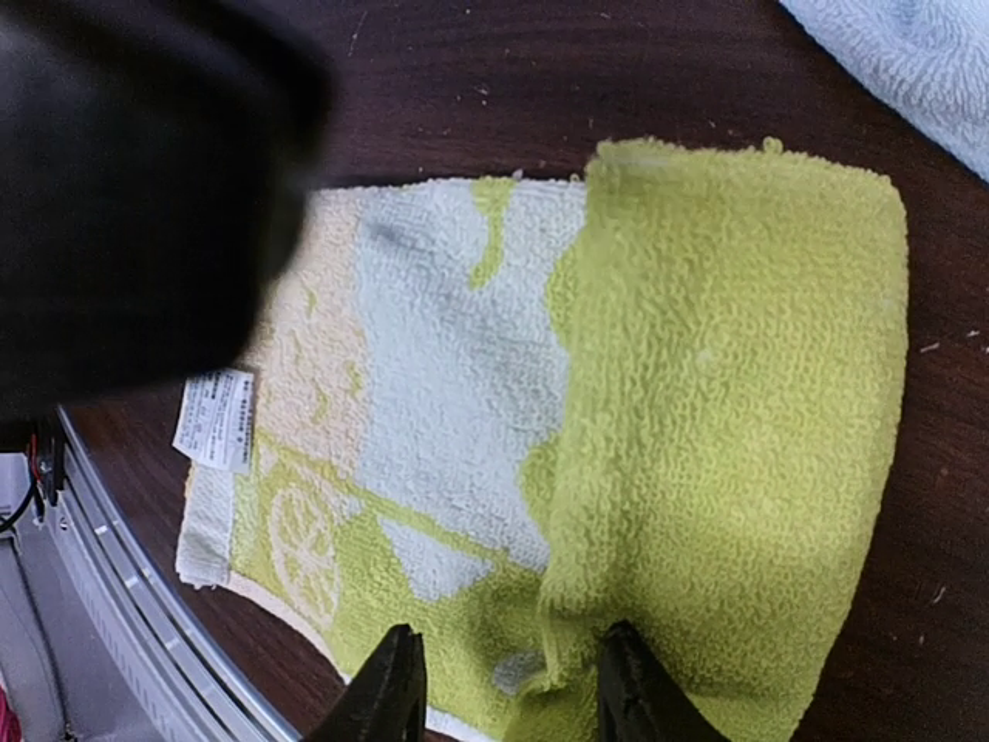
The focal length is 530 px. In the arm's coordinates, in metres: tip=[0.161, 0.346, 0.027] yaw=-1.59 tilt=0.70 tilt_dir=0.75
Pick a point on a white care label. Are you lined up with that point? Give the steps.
White care label: at (214, 433)
Going straight down, the gripper lands at: (511, 647)
Error right in the picture: about -0.104 m
Error up in the picture: about 0.040 m
Picture right, in the arm's axes = (cos(yaw), sin(yaw)) = (cos(-1.59), sin(-1.59)) = (-0.019, -1.000)
Picture up, in the arm's axes = (-sin(yaw), cos(yaw)) = (1.000, -0.019)
Move = error right * picture right + error up * picture up = -0.104 * (-0.019, -1.000) + 0.040 * (1.000, -0.019) = (0.042, 0.103) m
New position = tip + move = (0.161, 0.346) + (0.042, 0.103) = (0.203, 0.449) m
Length of the move = sqrt(0.042^2 + 0.103^2) = 0.111 m
Lined up (within 0.02 m)? 0.111 >= 0.02, so no
